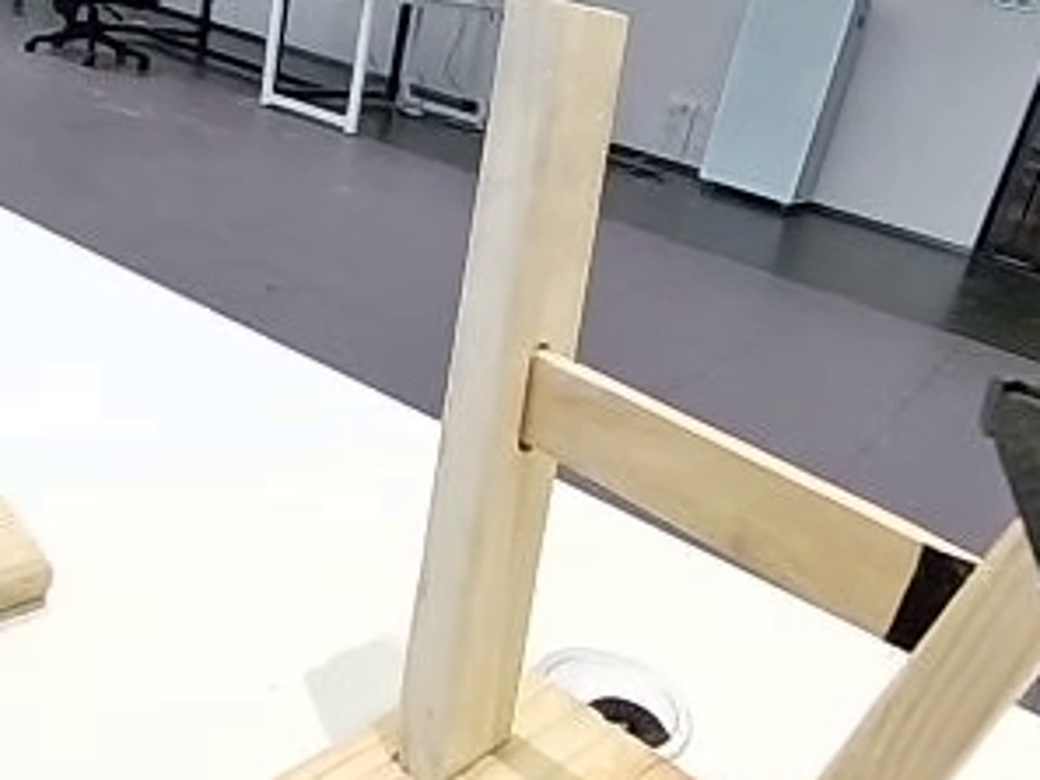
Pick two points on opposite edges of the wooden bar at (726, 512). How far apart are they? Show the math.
Real size ~ 2.8 cm
Edges: (709, 548), (759, 448)
Size in the image = sqrt((759 - 709)**2 + (548 - 448)**2) = 112 px
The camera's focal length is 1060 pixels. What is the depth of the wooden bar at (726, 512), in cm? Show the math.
Depth = focal length * real size / size in the image = 1060 * 2.8 / 112 = 26.5 cm
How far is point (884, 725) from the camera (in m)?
0.222
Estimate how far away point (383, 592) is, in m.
0.413
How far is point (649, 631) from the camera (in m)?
0.427
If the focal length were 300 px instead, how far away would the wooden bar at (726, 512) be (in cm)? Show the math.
Depth = focal length * real size / size in the image = 300 * 2.8 / 112 = 7.5 cm
